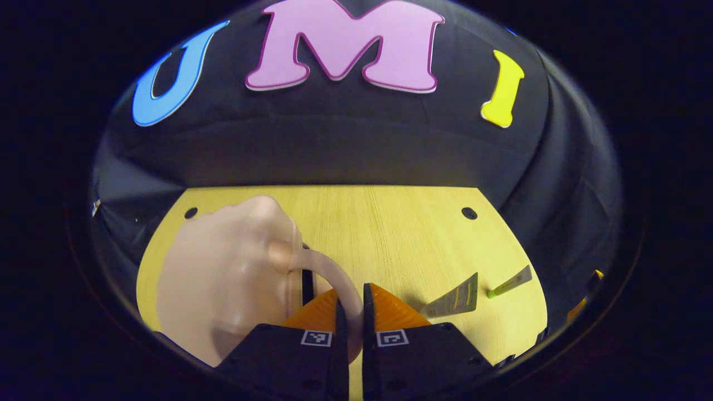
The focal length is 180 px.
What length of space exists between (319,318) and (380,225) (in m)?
0.354

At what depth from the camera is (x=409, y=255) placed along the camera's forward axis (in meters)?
0.360

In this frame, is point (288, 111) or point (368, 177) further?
point (368, 177)

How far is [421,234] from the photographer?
40.7 centimetres

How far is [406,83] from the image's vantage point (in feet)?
0.877

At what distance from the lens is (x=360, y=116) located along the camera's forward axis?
329 millimetres

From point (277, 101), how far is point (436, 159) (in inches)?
16.82

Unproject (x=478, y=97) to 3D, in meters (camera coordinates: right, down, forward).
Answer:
(0.303, -0.298, 0.285)

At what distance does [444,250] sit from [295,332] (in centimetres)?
39.4

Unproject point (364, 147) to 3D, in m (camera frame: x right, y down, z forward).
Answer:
(0.021, -0.150, 0.403)

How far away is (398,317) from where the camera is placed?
0.264 feet

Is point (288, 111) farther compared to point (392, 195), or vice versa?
point (392, 195)

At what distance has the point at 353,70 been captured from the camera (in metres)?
0.241

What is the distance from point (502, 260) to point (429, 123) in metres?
0.444

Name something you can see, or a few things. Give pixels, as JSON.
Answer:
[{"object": "smooth pink suitcase", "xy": [223, 284]}]

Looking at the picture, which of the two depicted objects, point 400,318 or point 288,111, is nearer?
point 400,318

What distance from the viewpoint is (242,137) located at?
1.040 ft

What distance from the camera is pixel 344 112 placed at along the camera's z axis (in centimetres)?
31.8
